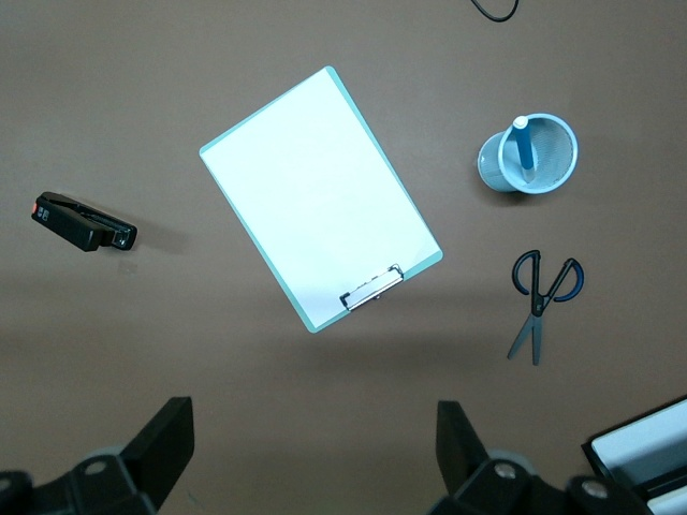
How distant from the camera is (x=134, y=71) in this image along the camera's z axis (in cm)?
58.1

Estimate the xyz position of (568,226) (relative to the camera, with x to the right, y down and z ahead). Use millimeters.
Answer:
(307, -45, 570)

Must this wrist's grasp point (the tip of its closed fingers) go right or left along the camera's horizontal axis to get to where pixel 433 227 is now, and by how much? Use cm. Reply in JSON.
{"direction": "right", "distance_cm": 13.2}

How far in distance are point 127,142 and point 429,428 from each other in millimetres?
607

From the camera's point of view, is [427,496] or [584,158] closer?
[584,158]

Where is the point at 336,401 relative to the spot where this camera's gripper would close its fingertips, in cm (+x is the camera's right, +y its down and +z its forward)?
(-0.3, 15.2, 45.2)

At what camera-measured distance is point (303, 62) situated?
567 mm

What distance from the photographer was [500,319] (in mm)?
589

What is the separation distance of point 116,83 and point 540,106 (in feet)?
1.937

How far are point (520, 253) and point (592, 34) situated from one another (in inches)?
11.90

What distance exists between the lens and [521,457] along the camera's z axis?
0.609 meters

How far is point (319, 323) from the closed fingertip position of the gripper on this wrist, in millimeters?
441

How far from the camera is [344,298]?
0.593 meters

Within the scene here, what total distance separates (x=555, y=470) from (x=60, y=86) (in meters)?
0.910

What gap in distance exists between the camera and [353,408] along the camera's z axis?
2.019ft

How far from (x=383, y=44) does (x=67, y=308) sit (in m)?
0.602

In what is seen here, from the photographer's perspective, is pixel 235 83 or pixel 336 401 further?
pixel 336 401

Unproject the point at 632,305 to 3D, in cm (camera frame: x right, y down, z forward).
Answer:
(40.2, 6.4, 57.6)

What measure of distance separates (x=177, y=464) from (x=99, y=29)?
657mm

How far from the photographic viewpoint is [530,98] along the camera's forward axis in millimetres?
556

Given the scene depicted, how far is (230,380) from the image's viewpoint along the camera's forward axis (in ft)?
2.040

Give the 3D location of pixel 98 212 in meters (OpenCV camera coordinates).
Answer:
(-0.360, -0.068, 0.599)

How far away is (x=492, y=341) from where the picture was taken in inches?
23.35

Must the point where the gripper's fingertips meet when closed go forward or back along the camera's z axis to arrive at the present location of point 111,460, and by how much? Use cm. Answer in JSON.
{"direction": "back", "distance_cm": 5.5}

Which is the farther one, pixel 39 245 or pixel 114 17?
pixel 39 245
